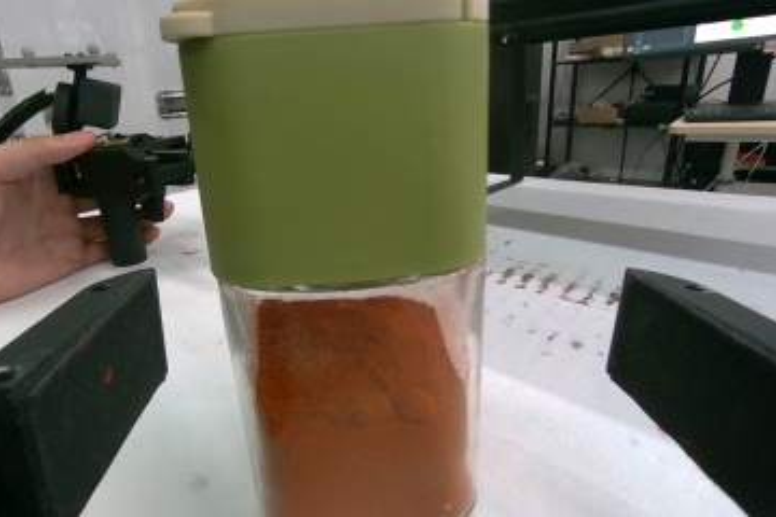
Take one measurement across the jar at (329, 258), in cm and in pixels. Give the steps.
Actual size: about 5.7 cm
Edges: (210, 258), (483, 258)
Size in pixels = 483 - 210 = 273 px
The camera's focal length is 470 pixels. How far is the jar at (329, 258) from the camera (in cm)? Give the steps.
Distance = focal length * actual size / size in pixels = 470 * 5.7 / 273 = 9.8 cm
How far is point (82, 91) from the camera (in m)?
0.283
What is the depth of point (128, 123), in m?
1.736
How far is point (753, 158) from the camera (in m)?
1.488
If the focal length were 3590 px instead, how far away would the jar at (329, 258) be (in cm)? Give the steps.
Distance = focal length * actual size / size in pixels = 3590 * 5.7 / 273 = 75.0 cm
